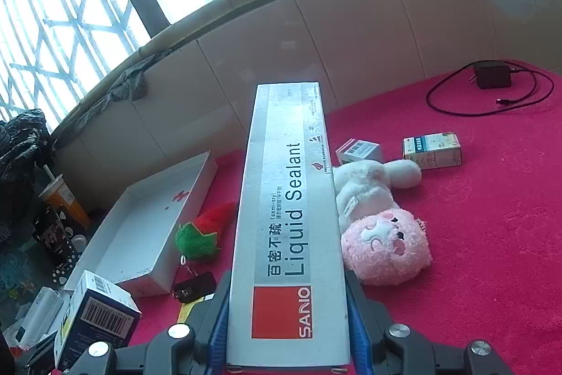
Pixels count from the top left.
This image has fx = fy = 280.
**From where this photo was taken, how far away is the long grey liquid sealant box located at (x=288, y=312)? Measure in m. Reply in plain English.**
The distance between the lens and the long grey liquid sealant box located at (x=288, y=312) is 0.094 m.

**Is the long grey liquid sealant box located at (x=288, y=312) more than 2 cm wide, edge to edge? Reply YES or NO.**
YES

